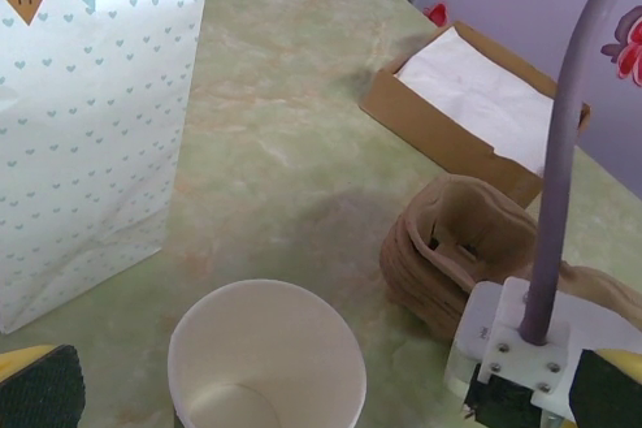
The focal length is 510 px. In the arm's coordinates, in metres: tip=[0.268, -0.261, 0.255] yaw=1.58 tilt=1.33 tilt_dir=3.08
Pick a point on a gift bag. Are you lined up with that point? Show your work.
Gift bag: pixel (60, 104)
Going straight down, the gripper lands: below the image
Gap right in the image ≈ -0.097 m
Gap up in the image ≈ 0.126 m
Image right, in the arm's axes = (cos(yaw), sin(yaw)) = (cos(1.58), sin(1.58)) = (-0.009, 1.000)
Image up, in the arm's axes = (-sin(yaw), cos(yaw)) = (-1.000, -0.009)
Move = gap right × image right + gap up × image up = -0.097 × (-0.009, 1.000) + 0.126 × (-1.000, -0.009) = (-0.125, -0.098) m
New position = tip + move = (0.268, -0.261) + (-0.125, -0.098) = (0.143, -0.359) m
Length of the move = √((-0.125)² + (-0.098)²) = 0.159 m
Lined up (within 0.02 m)? 0.159 ≥ 0.02, so no
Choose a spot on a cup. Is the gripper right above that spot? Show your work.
Cup: pixel (268, 384)
Going straight down, the gripper lands: below the image
Gap right in the image ≈ 0.030 m
Gap up in the image ≈ 0.093 m
Image right, in the arm's axes = (cos(yaw), sin(yaw)) = (cos(1.58), sin(1.58)) = (-0.009, 1.000)
Image up, in the arm's axes = (-sin(yaw), cos(yaw)) = (-1.000, -0.009)
Move = gap right × image right + gap up × image up = 0.030 × (-0.009, 1.000) + 0.093 × (-1.000, -0.009) = (-0.093, 0.029) m
New position = tip + move = (0.268, -0.261) + (-0.093, 0.029) = (0.175, -0.232) m
Length of the move = √((-0.093)² + 0.029²) = 0.097 m
Lined up (within 0.02 m)? 0.097 ≥ 0.02, so no
